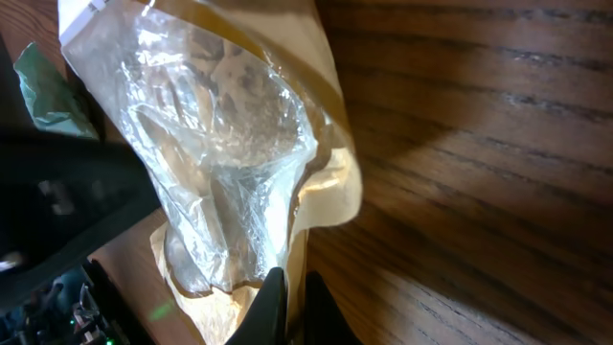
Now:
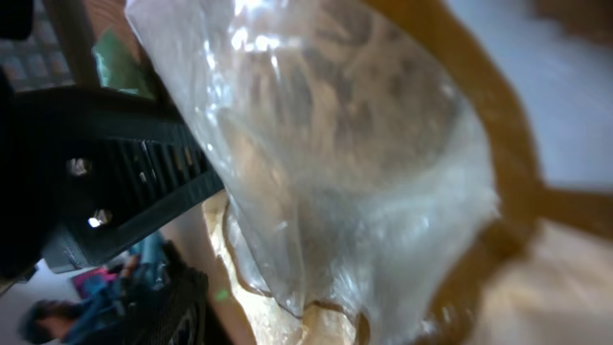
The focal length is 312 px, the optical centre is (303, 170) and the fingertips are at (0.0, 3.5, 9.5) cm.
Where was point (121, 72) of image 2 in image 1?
[47, 92]
